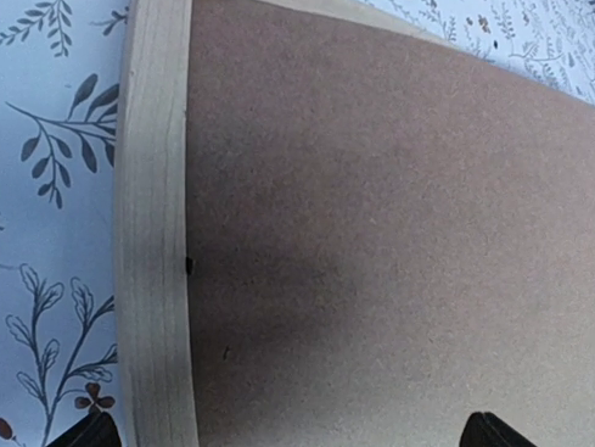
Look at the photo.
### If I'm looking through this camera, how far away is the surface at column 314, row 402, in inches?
5.1

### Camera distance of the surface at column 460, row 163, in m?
0.179

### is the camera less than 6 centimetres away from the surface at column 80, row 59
no

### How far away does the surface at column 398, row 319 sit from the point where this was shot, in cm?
15.0

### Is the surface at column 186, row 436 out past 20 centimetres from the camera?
no

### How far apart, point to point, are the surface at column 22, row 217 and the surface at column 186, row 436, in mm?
82

